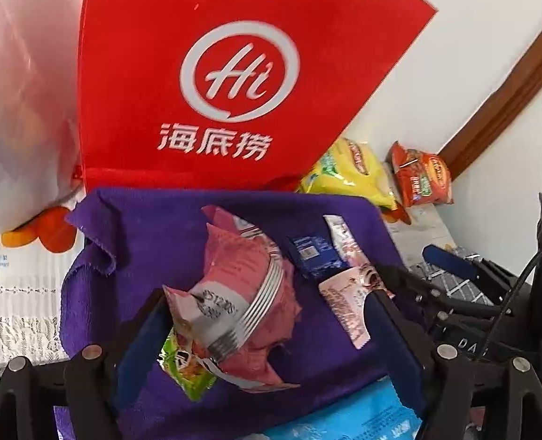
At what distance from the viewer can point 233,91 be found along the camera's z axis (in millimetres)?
192

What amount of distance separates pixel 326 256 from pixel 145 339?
23.9cm

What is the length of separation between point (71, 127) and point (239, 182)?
0.178 metres

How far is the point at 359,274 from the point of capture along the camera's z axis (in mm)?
298

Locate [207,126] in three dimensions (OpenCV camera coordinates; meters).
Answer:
(-0.049, -0.072, 0.213)

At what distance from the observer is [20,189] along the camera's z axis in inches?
6.50

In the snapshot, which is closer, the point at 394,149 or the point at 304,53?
the point at 304,53

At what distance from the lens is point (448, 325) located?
0.150 meters

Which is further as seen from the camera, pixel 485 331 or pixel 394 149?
pixel 394 149

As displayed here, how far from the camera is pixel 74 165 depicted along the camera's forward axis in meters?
0.232

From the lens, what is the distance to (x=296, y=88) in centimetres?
20.2

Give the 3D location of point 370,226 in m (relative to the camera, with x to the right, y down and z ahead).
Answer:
(0.126, 0.009, 0.353)

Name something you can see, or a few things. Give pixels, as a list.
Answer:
- green packet (185, 369)
- crumpled pink packet (241, 303)

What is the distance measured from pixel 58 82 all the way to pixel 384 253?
0.398m

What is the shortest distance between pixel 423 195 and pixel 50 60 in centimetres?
57.8

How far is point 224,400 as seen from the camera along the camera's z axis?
0.618 ft

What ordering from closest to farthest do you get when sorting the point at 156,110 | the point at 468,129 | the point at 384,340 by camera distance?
1. the point at 384,340
2. the point at 156,110
3. the point at 468,129

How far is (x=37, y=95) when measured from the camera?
0.155 meters
